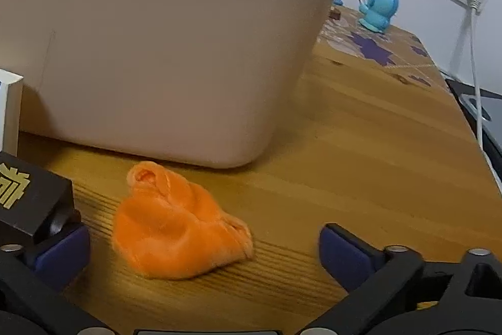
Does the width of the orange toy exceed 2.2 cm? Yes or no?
Yes.
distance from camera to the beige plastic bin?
14.8 cm.
